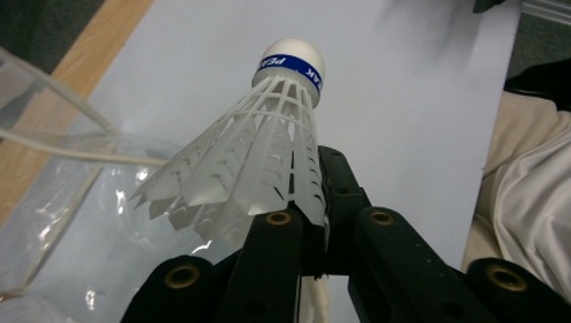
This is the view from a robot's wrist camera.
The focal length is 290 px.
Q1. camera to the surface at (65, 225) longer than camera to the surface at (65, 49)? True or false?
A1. false

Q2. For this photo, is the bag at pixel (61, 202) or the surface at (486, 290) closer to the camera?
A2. The nearer one is the surface at (486, 290).

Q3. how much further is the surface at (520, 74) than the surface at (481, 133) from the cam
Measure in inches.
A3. The gap is 10.1 inches.

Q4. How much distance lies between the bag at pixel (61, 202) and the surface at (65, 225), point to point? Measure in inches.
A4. About 1.1 inches, straight-line.

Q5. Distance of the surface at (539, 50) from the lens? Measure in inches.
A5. Approximately 43.6 inches.

